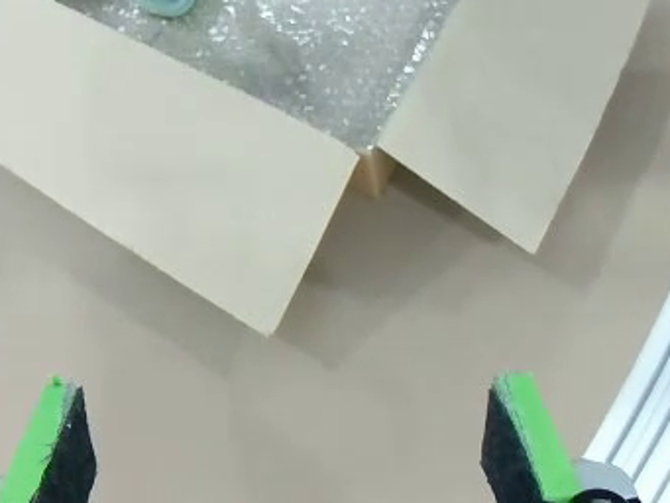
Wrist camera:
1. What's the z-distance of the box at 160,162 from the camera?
approximately 44.9 centimeters
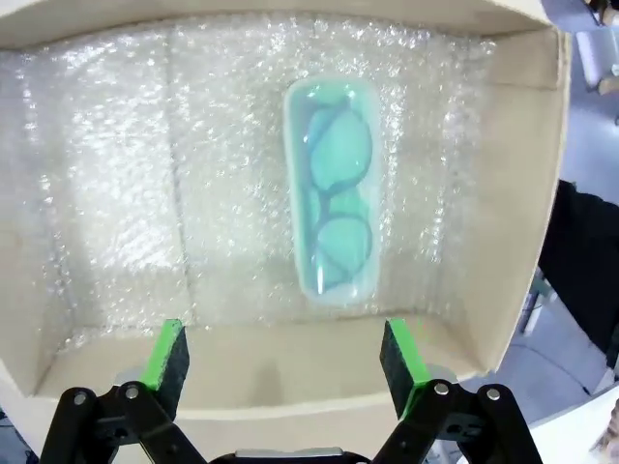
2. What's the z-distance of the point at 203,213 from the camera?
approximately 24.9 centimeters
